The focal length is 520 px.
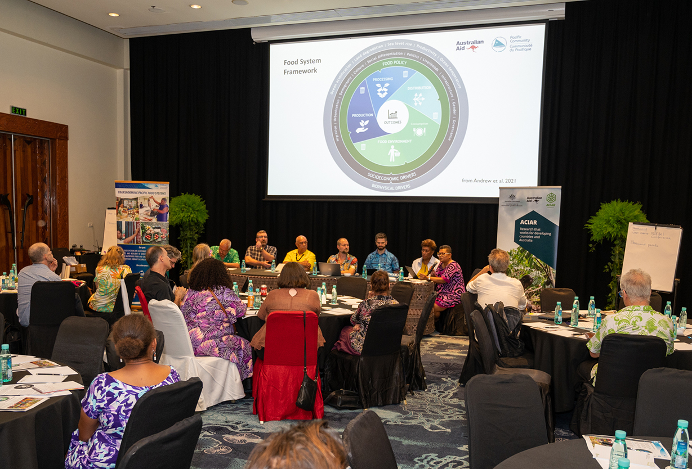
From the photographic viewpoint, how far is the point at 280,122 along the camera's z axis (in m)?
9.64

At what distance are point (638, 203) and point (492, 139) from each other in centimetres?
231

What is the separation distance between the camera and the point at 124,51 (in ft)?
36.2

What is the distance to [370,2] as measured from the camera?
27.9ft

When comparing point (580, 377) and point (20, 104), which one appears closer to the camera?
point (580, 377)

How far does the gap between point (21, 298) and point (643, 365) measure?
17.7ft

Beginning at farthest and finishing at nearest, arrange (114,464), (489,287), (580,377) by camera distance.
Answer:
(489,287) > (580,377) > (114,464)

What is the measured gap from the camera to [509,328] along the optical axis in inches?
179

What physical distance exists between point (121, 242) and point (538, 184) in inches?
277

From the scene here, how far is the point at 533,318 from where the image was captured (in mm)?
5109

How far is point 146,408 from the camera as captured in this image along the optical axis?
2.04 metres

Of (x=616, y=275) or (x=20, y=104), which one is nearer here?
(x=616, y=275)

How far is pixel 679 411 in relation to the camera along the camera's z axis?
240cm

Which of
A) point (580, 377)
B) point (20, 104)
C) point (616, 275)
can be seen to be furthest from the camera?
point (20, 104)

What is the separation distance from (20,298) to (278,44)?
20.8ft

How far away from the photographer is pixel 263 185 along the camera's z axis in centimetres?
1005

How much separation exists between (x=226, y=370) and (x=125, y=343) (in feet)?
7.15

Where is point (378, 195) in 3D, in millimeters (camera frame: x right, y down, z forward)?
(563, -675, 9047)

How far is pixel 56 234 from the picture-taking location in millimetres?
9641

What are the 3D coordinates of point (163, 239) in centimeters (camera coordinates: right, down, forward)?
(-321, 8, 920)

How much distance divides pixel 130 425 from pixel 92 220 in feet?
31.2

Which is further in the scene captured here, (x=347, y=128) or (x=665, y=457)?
(x=347, y=128)

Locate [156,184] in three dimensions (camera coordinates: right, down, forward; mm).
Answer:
(-3331, -885, 9211)
